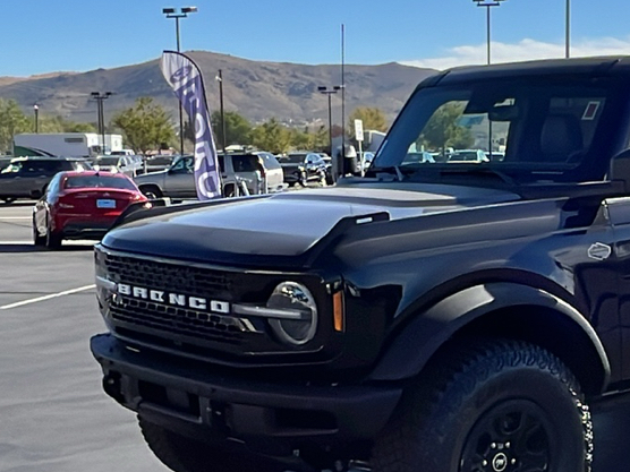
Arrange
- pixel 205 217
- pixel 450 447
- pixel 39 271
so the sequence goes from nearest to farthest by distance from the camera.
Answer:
pixel 450 447 < pixel 205 217 < pixel 39 271

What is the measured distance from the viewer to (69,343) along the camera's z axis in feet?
35.1

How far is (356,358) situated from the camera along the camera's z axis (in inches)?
171

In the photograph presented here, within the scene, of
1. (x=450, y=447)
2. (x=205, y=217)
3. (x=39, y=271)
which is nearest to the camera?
(x=450, y=447)

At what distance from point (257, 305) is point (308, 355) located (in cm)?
25

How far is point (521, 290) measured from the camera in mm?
4612

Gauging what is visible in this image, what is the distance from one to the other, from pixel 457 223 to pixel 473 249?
0.11 meters

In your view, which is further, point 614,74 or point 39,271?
point 39,271

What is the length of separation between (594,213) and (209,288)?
1.51 m

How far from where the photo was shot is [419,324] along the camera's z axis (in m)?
4.39

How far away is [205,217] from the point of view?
5172mm

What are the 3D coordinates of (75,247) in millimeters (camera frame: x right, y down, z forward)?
(-4228, 234, 23878)

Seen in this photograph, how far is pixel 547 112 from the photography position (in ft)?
18.0

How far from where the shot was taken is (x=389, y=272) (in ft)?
14.4

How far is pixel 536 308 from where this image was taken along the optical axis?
4695mm

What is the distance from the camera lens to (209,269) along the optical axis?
4618 mm

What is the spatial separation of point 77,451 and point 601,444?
2745mm

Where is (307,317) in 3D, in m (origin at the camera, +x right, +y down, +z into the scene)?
(-0.02, 0.27, 4.34)

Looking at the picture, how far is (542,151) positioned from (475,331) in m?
1.10

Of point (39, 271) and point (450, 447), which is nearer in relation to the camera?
point (450, 447)

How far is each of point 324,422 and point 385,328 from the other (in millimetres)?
386

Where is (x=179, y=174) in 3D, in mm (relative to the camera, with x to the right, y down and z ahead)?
(-4154, -1876, 41534)
